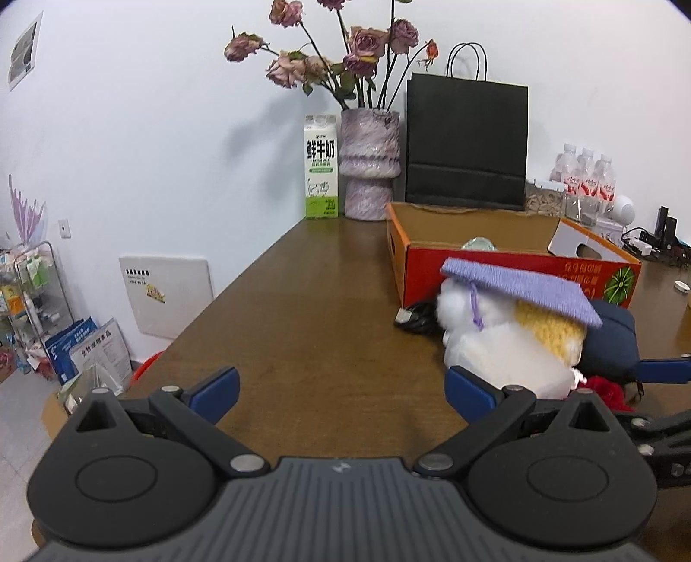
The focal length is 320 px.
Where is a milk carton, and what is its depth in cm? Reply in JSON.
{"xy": [320, 127], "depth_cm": 63.8}
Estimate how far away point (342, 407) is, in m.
0.217
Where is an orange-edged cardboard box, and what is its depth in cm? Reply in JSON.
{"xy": [423, 234], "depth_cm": 52.0}
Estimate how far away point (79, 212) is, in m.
0.964
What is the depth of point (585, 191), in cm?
60.1
